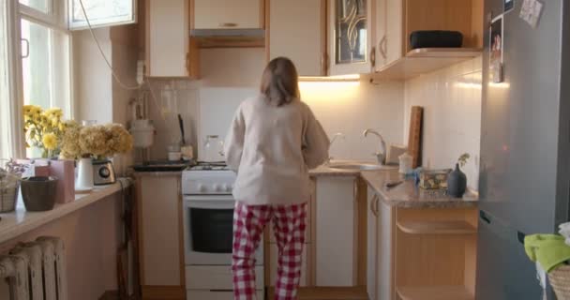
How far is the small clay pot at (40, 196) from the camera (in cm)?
192.1
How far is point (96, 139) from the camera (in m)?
2.422
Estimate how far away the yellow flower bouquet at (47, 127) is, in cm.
237.9
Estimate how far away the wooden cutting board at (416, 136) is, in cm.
308.0
